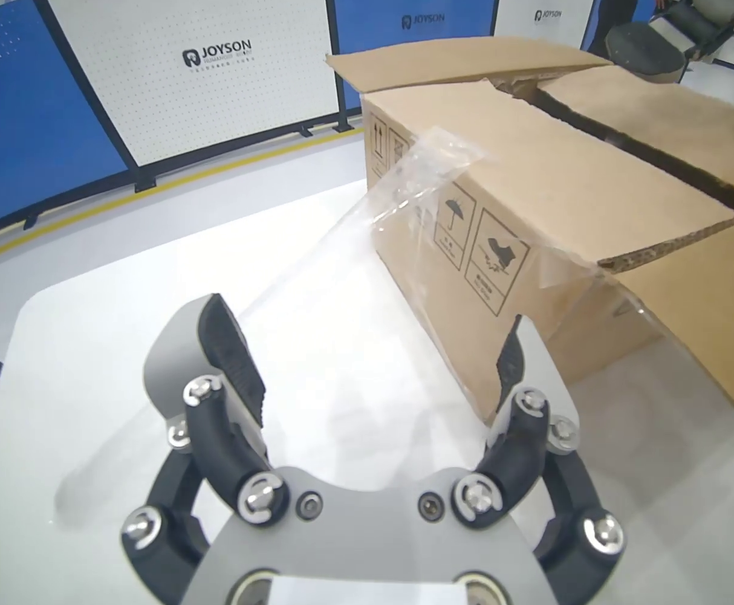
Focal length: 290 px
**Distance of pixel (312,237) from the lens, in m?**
roughly 0.37 metres

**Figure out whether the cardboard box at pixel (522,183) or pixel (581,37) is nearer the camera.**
the cardboard box at pixel (522,183)

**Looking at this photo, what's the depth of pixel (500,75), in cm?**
roughly 26 centimetres

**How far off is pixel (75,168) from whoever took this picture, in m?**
roughly 1.62 metres

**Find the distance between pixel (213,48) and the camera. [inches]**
roughly 63 inches

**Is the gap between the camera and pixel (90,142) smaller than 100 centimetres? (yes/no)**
no

